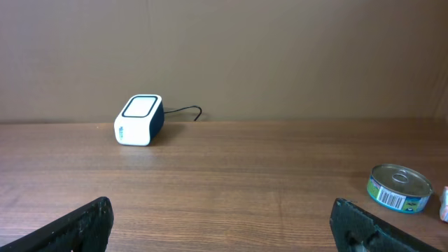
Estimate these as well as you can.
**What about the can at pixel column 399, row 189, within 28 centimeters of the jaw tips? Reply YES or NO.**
NO

